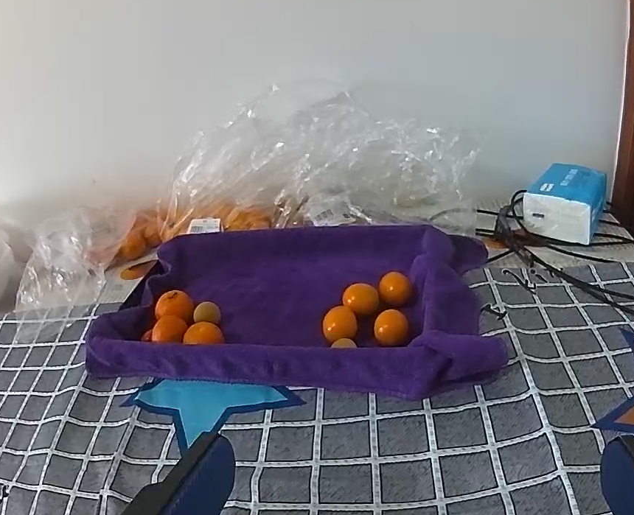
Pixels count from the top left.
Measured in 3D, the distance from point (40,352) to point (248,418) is 314 millimetres.
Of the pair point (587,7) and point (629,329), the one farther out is point (587,7).
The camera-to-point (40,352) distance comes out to 474 millimetres.
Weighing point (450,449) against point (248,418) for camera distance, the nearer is point (450,449).
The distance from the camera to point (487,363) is 315 millimetres.
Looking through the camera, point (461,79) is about 580 millimetres away.
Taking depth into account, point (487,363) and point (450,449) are 71 millimetres apart.
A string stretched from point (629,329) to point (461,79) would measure 407 millimetres.
